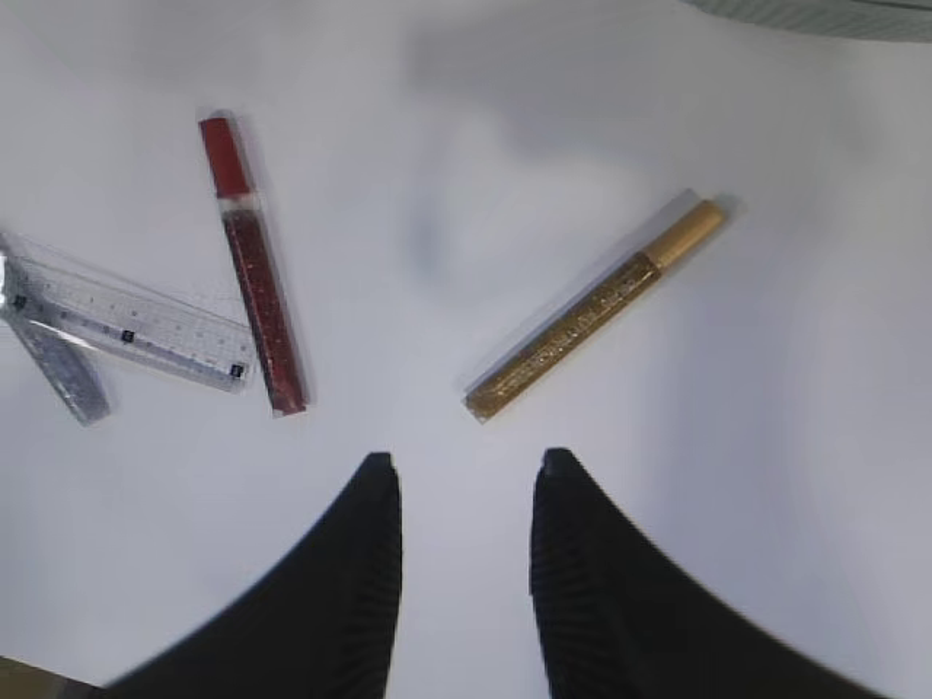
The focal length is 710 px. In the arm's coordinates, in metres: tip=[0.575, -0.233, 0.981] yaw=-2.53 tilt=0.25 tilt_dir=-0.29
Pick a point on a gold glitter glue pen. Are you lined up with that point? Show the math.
Gold glitter glue pen: at (651, 262)
Where the gripper would land: (525, 282)
Error right in the image ≈ 0.050 m
Error up in the image ≈ 0.010 m
Image right, in the arm's axes = (cos(yaw), sin(yaw)) = (cos(-2.53), sin(-2.53)) = (-0.819, -0.574)
Image up, in the arm's axes = (-sin(yaw), cos(yaw)) = (0.574, -0.819)
Move = error right × image right + error up × image up = 0.050 × (-0.819, -0.574) + 0.010 × (0.574, -0.819) = (-0.035, -0.037) m
Target = tip + move = (0.575, -0.233) + (-0.035, -0.037) = (0.540, -0.270) m
Distance to move = √((-0.035)² + (-0.037)²) = 0.051 m
Lined up (within 0.02 m)? 0.051 ≥ 0.02, so no
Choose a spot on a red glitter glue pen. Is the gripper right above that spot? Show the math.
Red glitter glue pen: at (241, 211)
Where the gripper would land: (525, 282)
Error right in the image ≈ -0.124 m
Error up in the image ≈ 0.029 m
Image right, in the arm's axes = (cos(yaw), sin(yaw)) = (cos(-2.53), sin(-2.53)) = (-0.819, -0.574)
Image up, in the arm's axes = (-sin(yaw), cos(yaw)) = (0.574, -0.819)
Move = error right × image right + error up × image up = -0.124 × (-0.819, -0.574) + 0.029 × (0.574, -0.819) = (0.118, 0.047) m
Target = tip + move = (0.575, -0.233) + (0.118, 0.047) = (0.693, -0.186) m
Distance to move = √(0.118² + 0.047²) = 0.127 m
Lined up (within 0.02 m)? 0.127 ≥ 0.02, so no
